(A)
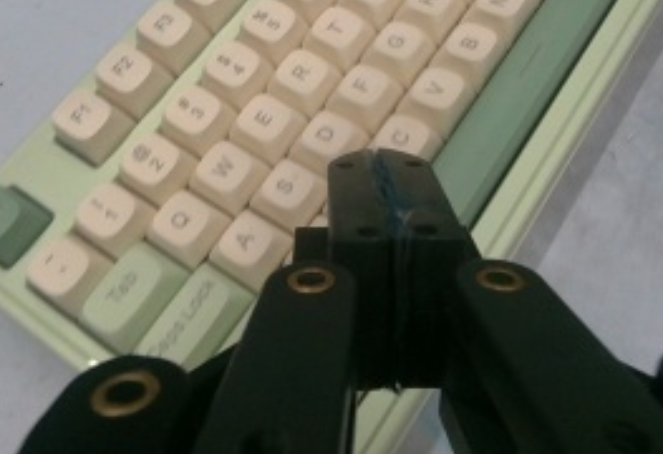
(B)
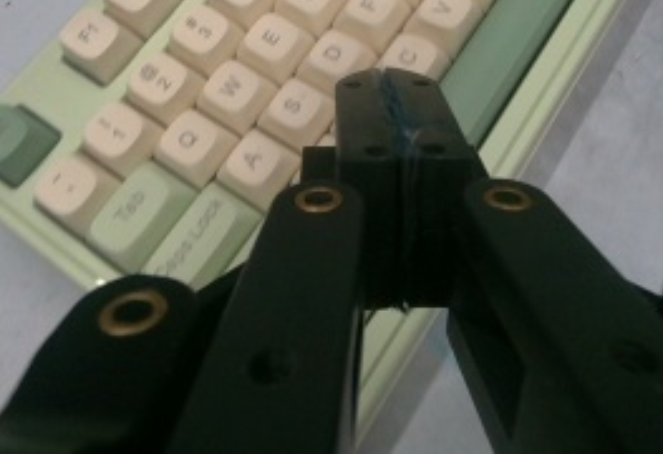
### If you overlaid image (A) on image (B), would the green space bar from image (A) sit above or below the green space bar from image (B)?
below

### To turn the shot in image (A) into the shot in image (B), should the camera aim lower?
yes

